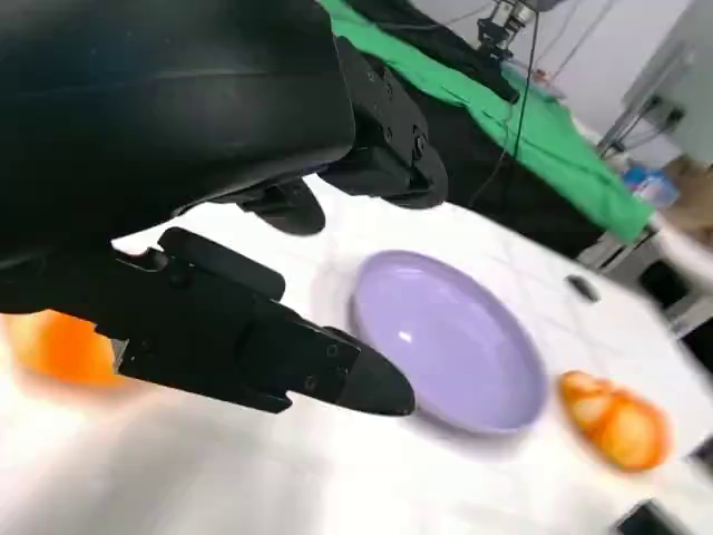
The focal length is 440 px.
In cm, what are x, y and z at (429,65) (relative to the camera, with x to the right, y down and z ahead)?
(13.5, -41.2, 87.9)

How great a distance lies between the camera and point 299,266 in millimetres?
390

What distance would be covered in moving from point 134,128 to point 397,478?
0.274 m

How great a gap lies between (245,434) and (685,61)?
1.490m

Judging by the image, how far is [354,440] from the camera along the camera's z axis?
0.936 ft

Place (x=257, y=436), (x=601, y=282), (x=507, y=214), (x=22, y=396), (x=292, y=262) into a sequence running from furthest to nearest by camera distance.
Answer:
(x=507, y=214) → (x=601, y=282) → (x=292, y=262) → (x=257, y=436) → (x=22, y=396)

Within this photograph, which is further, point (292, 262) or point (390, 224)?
point (390, 224)

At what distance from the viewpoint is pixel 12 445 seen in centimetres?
19.7

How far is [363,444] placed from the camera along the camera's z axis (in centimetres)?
28.6

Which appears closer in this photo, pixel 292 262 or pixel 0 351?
pixel 0 351

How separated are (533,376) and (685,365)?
0.423 m

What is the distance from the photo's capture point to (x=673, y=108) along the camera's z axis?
1204 mm

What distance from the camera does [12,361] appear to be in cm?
22.2

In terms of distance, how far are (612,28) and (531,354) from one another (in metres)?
1.985

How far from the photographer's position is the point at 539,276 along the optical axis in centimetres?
63.8

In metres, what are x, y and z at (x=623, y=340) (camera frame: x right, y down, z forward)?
(0.368, 0.101, 0.615)

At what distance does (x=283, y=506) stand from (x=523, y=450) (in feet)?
0.689

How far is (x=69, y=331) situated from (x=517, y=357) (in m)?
0.366

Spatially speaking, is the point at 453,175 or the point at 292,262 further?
the point at 453,175

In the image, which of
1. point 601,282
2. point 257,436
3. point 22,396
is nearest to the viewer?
point 22,396

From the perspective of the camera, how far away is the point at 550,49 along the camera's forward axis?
188.5cm

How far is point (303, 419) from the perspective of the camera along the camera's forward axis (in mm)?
279

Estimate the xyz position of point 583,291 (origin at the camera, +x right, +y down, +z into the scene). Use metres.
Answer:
(0.339, 0.034, 0.671)
